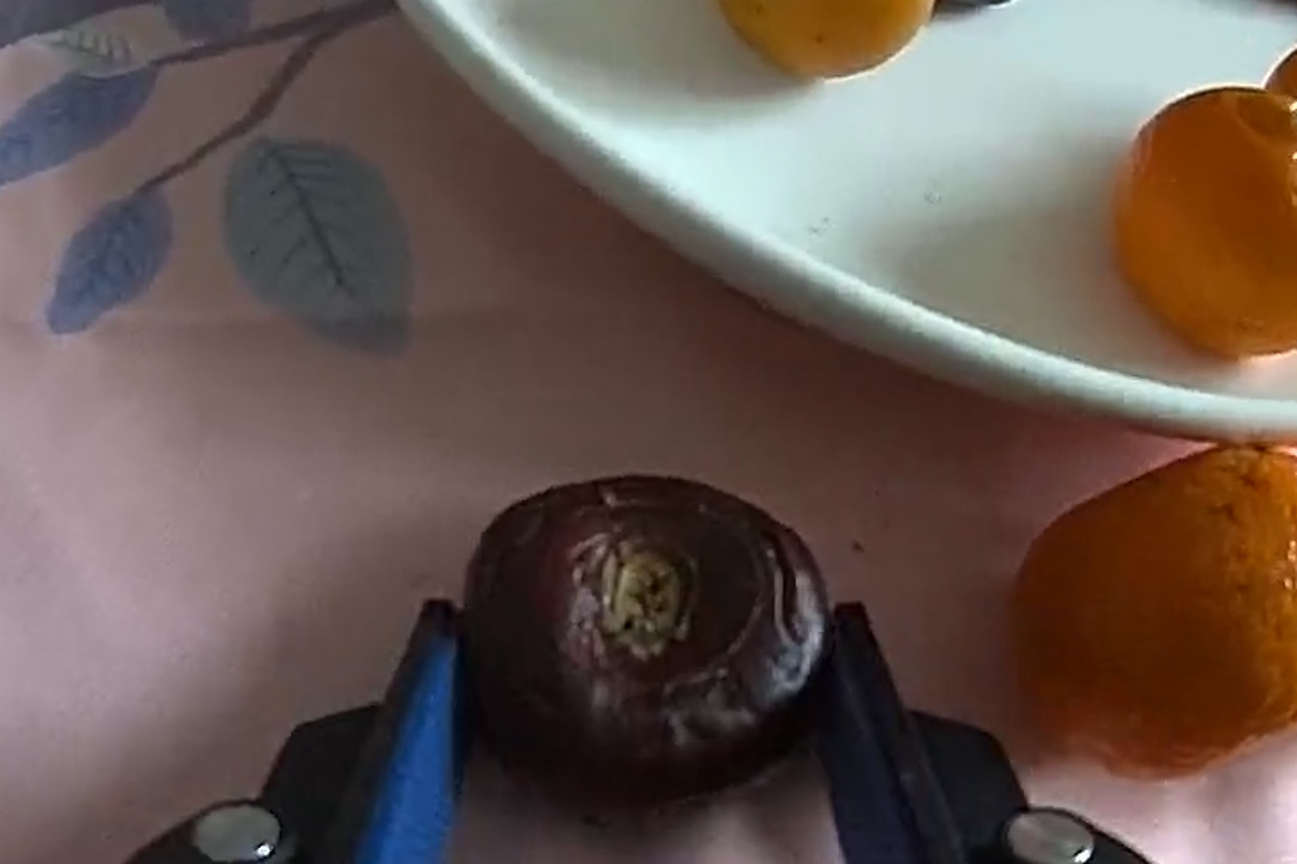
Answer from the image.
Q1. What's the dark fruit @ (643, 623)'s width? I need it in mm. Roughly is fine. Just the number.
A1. 38

